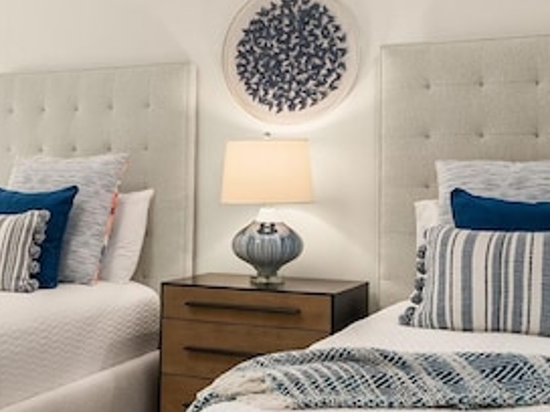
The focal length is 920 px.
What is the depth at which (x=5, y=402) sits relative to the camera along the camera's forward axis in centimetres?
295

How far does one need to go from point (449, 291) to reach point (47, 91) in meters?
2.37

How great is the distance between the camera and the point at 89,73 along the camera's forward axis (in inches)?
171

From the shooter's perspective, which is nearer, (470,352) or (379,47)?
(470,352)

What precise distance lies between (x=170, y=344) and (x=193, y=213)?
2.39 feet

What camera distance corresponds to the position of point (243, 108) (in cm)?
412

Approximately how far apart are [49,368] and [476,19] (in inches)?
83.7

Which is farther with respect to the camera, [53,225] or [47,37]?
[47,37]

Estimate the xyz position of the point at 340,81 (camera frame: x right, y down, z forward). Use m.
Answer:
(0.27, -0.53, 3.95)

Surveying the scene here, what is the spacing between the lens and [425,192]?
372cm

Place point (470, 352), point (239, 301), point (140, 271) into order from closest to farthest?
point (470, 352) → point (239, 301) → point (140, 271)

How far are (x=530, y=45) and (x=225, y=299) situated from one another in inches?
58.7

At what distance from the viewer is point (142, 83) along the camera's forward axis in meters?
4.23

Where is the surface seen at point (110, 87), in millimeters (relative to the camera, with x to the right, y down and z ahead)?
(-782, -564, 4295)

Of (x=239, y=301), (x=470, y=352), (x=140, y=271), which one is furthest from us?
(x=140, y=271)

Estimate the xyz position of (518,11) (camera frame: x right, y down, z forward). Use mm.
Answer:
(924, -754, 3686)

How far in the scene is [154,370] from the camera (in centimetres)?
385

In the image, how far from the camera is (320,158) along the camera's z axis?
4007 mm

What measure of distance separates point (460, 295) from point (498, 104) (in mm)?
982

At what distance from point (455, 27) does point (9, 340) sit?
212 centimetres

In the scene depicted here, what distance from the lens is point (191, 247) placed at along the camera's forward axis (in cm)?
419

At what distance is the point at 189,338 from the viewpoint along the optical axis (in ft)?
12.1
